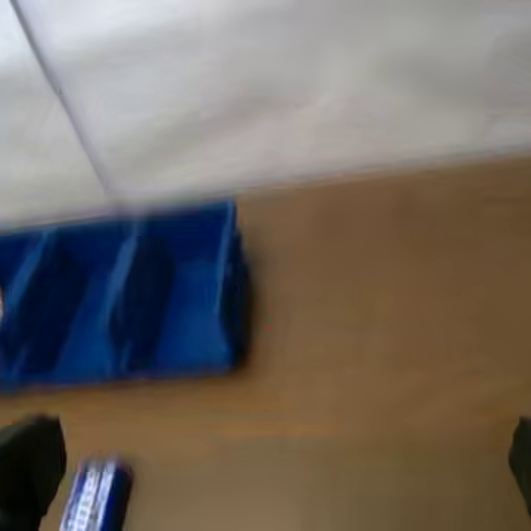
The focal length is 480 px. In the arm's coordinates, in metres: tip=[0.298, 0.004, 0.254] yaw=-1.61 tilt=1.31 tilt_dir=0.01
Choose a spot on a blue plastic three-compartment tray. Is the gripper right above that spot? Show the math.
Blue plastic three-compartment tray: pixel (123, 286)
Where the gripper would land: below the image
Offset right in the image ≈ -0.187 m
Offset up in the image ≈ 0.241 m
Image right, in the arm's axes = (cos(yaw), sin(yaw)) = (cos(-1.61), sin(-1.61)) = (-0.039, -0.999)
Image up, in the arm's axes = (-sin(yaw), cos(yaw)) = (0.999, -0.039)
Move = offset right × image right + offset up × image up = -0.187 × (-0.039, -0.999) + 0.241 × (0.999, -0.039) = (0.248, 0.177) m
Target = tip + move = (0.298, 0.004) + (0.248, 0.177) = (0.546, 0.181) m
Length of the move = √(0.248² + 0.177²) = 0.305 m
Lined up (within 0.02 m)? 0.305 ≥ 0.02, so no
